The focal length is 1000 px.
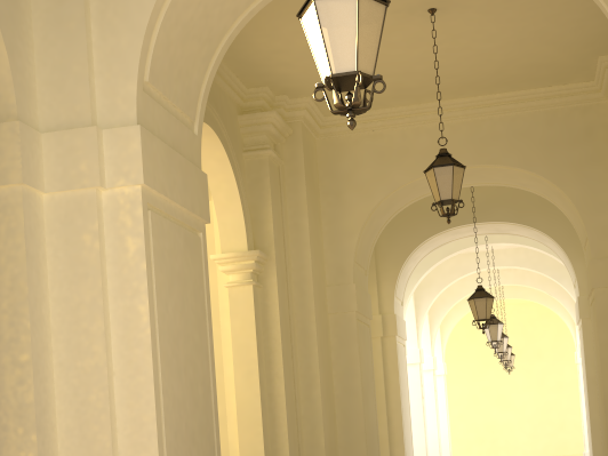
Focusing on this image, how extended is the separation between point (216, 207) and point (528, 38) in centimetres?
462

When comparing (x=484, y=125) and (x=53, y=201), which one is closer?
(x=53, y=201)

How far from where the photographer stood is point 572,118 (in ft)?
50.0

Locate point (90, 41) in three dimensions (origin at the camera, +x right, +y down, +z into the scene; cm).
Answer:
(-152, -131, 757)

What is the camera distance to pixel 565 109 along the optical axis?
601 inches

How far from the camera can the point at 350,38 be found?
17.5 ft

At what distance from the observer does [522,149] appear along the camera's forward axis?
15.3m

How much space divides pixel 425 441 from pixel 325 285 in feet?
45.8

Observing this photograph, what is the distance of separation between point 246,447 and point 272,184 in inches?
146

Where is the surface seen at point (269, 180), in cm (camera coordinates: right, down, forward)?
(-48, -64, 1426)

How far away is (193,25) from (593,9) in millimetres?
6261

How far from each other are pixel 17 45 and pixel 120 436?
2810 millimetres

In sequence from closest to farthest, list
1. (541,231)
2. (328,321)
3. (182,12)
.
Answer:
(182,12) → (328,321) → (541,231)

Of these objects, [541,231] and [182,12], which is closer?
[182,12]

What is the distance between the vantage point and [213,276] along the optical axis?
20830 mm

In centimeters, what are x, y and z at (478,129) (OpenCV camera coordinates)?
(265, -147, 1552)

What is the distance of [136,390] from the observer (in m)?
7.04

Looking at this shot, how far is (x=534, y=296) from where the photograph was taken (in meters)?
35.6

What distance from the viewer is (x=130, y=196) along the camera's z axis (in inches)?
288

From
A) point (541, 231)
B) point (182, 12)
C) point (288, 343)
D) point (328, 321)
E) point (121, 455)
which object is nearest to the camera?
point (121, 455)

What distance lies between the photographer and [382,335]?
19.7 meters

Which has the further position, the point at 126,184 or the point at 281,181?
the point at 281,181

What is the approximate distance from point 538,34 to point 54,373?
8.49 meters
